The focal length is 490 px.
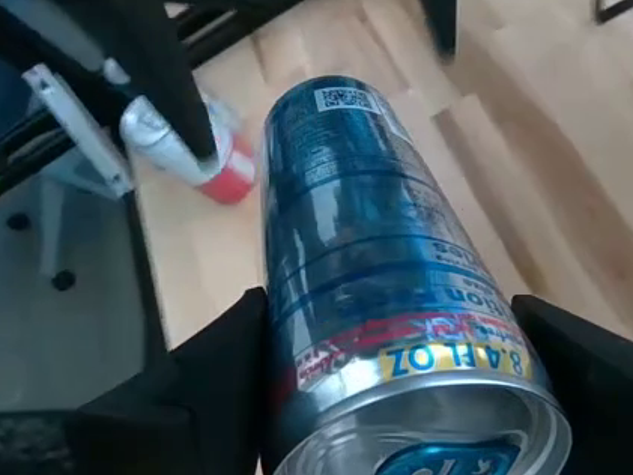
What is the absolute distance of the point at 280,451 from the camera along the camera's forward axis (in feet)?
0.238

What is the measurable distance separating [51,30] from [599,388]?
0.612 metres

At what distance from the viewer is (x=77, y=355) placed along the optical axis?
170.4 cm

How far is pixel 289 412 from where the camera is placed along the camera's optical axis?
0.242ft

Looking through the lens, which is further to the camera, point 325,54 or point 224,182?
point 325,54

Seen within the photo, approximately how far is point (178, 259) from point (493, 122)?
33.2 centimetres

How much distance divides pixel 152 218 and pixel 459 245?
19.37 inches

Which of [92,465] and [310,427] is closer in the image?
[92,465]

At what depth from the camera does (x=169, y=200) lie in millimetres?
538

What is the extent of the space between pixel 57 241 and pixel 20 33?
1.533m

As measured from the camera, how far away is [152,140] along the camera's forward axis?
396 millimetres

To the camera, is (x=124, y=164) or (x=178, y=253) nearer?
(x=178, y=253)

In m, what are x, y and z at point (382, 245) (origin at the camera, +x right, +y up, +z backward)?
(0.012, -0.001, -0.087)

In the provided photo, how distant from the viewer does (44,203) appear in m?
1.934

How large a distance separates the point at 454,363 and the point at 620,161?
1.197ft

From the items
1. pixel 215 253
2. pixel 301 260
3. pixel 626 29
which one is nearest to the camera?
pixel 301 260

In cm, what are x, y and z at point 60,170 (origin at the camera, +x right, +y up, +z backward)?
(-91.3, 24.2, -183.1)

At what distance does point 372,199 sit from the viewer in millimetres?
99

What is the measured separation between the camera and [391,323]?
7.3 centimetres

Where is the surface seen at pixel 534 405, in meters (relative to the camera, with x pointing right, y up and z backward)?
(0.034, -0.026, -0.074)

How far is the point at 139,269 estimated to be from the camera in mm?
527

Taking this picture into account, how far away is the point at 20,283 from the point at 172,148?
1.841m

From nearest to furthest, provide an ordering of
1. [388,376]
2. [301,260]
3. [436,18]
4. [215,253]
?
[388,376] → [301,260] → [436,18] → [215,253]
